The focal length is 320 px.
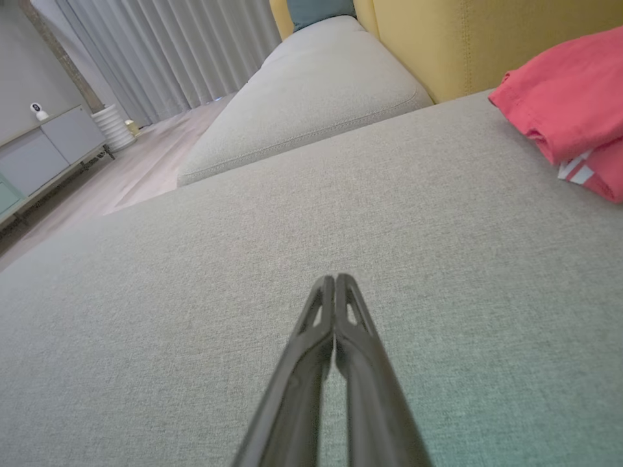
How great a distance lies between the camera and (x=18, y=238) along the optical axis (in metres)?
2.148

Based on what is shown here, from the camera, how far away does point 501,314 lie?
153mm

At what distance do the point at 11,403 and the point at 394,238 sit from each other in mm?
316

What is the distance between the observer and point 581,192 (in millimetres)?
190

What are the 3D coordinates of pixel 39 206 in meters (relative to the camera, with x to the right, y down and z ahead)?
(-2.155, -0.212, 2.633)

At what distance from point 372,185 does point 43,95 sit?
11.762ft

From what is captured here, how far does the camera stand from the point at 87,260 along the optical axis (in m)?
0.381

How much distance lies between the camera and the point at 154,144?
2939 millimetres

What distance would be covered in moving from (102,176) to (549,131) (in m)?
3.072

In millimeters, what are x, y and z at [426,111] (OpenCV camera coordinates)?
(139, -147, 389)

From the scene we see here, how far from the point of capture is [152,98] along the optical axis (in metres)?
3.772

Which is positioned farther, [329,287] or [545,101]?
[545,101]

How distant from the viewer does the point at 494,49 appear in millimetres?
475

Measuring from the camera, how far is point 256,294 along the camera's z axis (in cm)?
22.3

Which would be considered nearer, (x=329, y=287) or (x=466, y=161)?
(x=329, y=287)

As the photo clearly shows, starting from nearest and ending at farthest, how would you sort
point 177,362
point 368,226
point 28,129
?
point 177,362
point 368,226
point 28,129

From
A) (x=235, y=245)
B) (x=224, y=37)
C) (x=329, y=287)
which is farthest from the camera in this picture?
(x=224, y=37)

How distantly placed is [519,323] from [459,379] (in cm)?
4.1

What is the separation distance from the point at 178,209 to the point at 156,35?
3848 millimetres

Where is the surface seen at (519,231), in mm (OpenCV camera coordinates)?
(125, -1, 184)

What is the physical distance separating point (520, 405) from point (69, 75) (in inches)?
160.62

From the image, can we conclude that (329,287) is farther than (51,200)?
No

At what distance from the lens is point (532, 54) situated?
468mm
